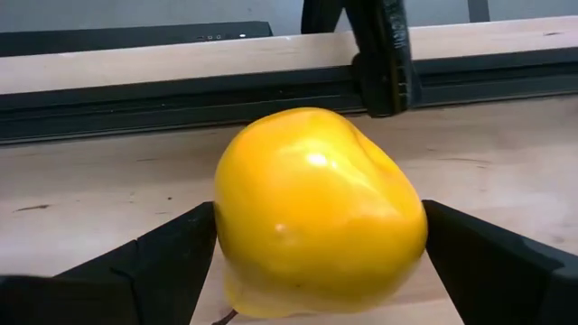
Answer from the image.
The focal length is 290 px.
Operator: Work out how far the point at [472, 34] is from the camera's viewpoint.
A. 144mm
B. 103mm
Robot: A
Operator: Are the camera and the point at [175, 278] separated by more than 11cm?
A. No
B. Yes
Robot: A
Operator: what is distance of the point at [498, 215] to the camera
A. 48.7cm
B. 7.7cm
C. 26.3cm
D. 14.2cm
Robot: D
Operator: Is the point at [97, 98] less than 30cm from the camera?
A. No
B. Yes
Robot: B
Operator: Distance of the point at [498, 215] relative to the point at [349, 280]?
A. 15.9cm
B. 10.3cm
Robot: B
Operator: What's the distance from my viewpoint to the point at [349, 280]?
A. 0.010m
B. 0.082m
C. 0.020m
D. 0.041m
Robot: B
